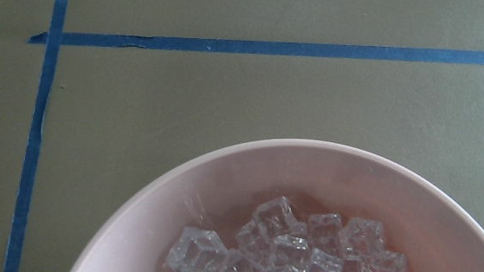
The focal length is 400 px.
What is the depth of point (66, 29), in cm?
29.4
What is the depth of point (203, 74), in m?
0.286
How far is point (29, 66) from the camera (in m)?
0.288
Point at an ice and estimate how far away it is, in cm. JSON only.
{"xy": [197, 254], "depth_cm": 22.4}
